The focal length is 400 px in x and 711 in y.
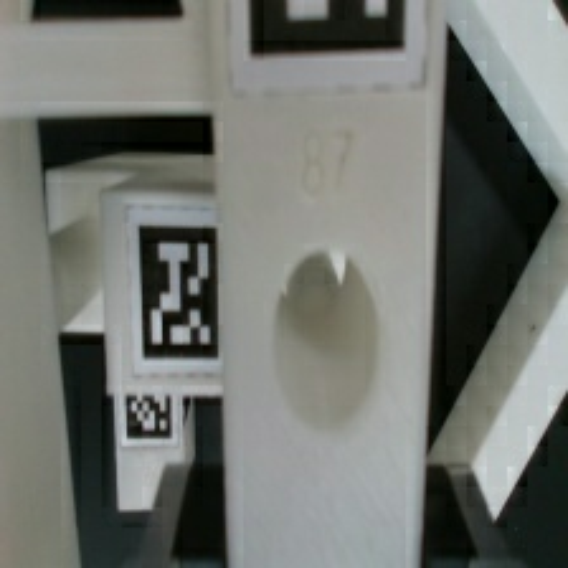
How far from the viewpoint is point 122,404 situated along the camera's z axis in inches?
7.44

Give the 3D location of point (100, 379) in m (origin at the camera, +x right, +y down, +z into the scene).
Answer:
(-0.100, 0.030, 0.213)

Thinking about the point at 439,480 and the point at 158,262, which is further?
the point at 158,262

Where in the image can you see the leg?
(318,330)

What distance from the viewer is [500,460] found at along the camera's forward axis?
0.617 feet

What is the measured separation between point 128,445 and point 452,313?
0.547 ft

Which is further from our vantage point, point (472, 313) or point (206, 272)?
point (472, 313)

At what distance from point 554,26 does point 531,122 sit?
0.085 ft

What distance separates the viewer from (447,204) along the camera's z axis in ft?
0.67

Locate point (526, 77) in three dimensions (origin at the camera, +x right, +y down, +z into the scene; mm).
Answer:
(99, -47, 167)

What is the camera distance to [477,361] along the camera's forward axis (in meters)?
0.21

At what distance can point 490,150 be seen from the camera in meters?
0.20

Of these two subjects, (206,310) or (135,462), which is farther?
(135,462)

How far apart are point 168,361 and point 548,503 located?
21.8cm

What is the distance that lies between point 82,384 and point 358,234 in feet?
0.66

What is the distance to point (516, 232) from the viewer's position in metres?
0.20

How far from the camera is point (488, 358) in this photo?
8.14 inches

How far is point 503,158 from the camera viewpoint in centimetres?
20.1
